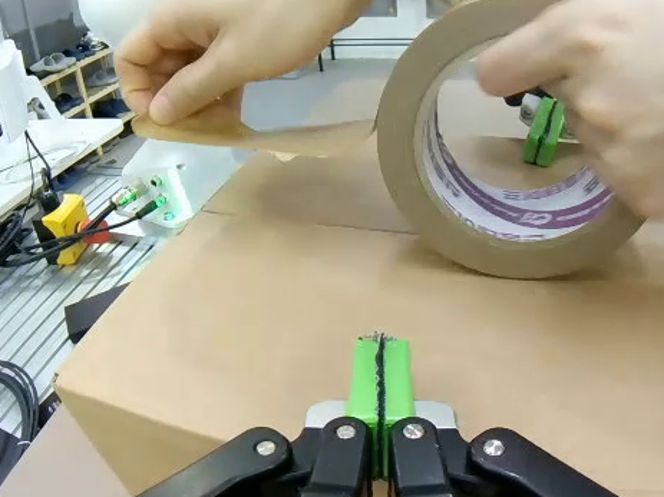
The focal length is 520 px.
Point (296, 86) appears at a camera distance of 370.8 cm.
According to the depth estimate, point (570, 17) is 14.4 cm from the camera.
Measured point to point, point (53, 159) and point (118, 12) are 46.1 cm apart.
